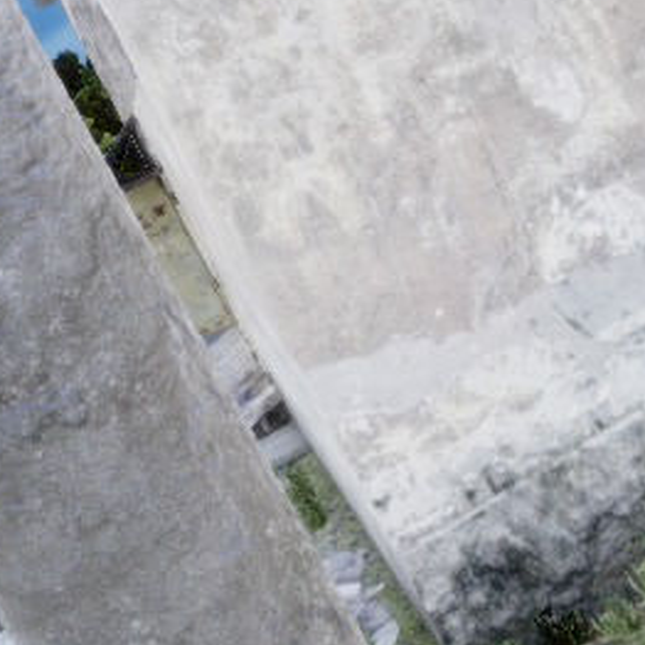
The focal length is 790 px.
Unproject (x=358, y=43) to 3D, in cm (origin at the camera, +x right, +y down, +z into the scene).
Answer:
(23, -195, 527)

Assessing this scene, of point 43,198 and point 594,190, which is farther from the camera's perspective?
point 594,190

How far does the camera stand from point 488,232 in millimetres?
5792

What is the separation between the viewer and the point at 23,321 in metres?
0.81

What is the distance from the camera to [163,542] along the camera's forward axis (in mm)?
891

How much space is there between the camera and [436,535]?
243 inches

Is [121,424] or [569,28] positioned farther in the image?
[569,28]

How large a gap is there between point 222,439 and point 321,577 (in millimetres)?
253

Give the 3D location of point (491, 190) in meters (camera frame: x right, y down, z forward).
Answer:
(1.20, -0.99, 5.73)

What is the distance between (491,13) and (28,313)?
17.6ft

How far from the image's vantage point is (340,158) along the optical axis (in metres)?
5.41

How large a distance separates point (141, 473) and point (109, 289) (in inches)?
8.0

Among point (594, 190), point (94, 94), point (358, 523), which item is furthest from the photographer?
point (94, 94)

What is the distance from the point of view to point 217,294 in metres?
18.5

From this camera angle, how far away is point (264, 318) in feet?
22.1

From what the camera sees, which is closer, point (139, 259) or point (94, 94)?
point (139, 259)

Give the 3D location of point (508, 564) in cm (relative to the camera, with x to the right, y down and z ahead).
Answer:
(136, 176, 637)

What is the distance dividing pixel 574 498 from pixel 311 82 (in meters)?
3.72

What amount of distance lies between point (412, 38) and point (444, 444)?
9.66 feet

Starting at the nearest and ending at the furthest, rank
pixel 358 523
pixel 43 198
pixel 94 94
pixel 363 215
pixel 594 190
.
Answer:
1. pixel 43 198
2. pixel 363 215
3. pixel 594 190
4. pixel 358 523
5. pixel 94 94

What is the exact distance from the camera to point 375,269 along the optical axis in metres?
5.64

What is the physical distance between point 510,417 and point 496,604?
1439 millimetres

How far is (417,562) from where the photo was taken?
618cm
